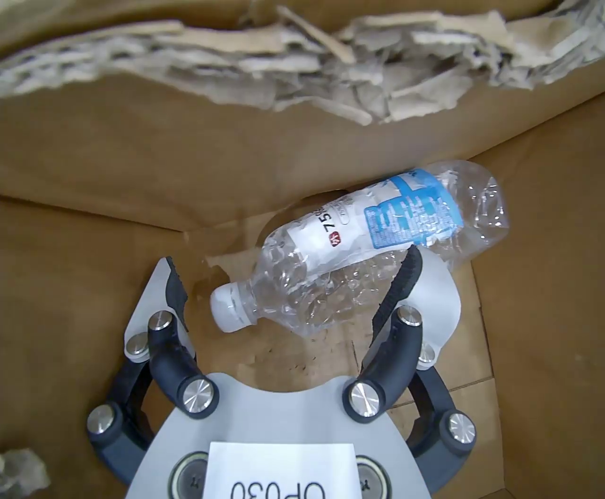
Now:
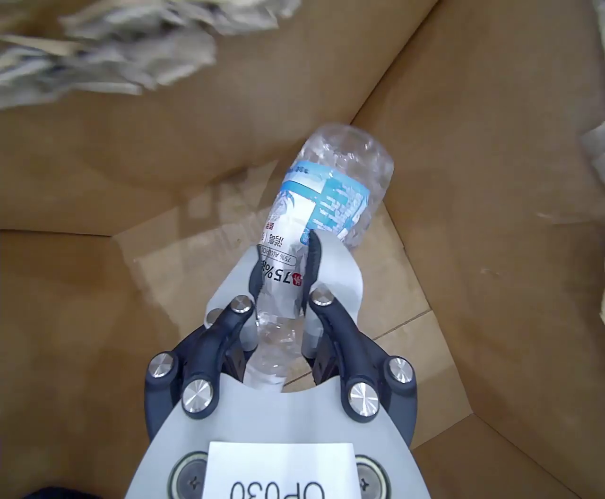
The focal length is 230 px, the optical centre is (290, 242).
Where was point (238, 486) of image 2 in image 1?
on the gripper
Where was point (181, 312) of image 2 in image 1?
hidden
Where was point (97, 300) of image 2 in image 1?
hidden
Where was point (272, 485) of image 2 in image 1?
on the gripper
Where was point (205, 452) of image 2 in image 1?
on the gripper
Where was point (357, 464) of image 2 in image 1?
on the gripper
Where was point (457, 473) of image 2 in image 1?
out of view
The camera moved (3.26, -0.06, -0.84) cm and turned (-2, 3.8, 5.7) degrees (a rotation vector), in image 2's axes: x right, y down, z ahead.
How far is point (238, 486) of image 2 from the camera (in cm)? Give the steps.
Same point in image 1: it moves with the camera, so can't triangulate
Estimated depth ≈ 4.6 cm
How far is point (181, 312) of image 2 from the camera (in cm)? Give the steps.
Same point in image 1: hidden, so can't triangulate
Estimated depth ≈ 18.1 cm
